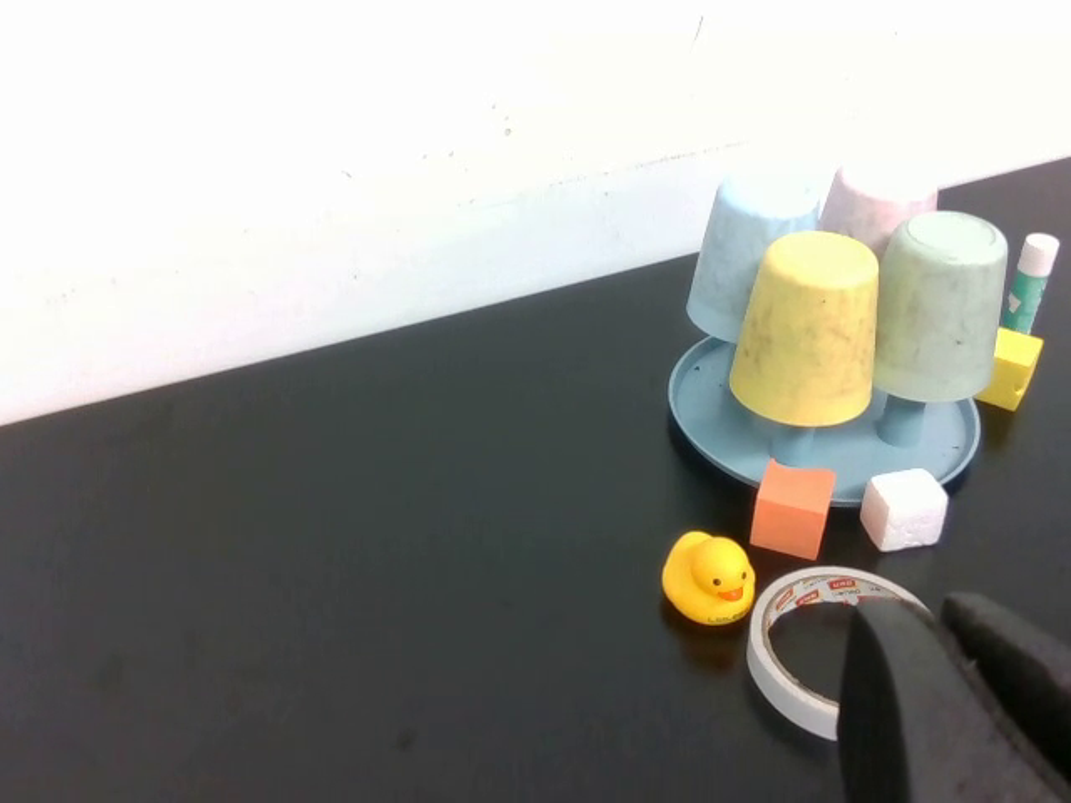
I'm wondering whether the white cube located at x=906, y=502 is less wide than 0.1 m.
yes
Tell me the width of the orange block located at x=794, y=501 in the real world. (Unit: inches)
1.5 in
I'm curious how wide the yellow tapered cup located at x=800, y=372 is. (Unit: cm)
7.1 cm
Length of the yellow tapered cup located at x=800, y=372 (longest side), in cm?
11.0 cm
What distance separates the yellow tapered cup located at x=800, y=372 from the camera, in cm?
56.3 cm
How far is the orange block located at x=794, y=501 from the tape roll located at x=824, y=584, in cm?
4.7 cm
